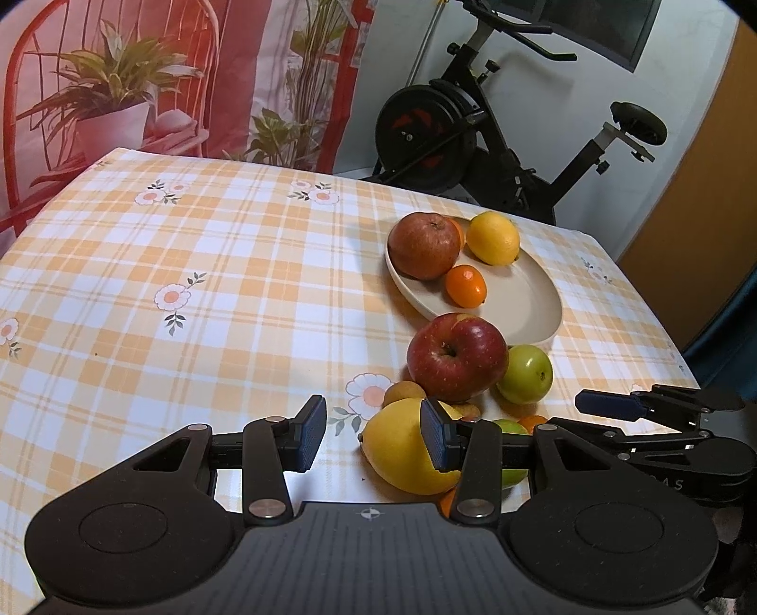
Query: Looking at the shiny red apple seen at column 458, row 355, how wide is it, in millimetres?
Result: 64
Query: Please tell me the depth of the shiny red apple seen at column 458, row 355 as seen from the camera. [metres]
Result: 0.221
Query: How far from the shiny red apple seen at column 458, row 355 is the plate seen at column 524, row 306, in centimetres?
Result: 17.8
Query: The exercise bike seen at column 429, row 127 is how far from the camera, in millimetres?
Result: 1231
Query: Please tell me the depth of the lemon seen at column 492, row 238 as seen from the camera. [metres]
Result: 0.360
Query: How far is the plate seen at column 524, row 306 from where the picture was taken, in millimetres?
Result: 355
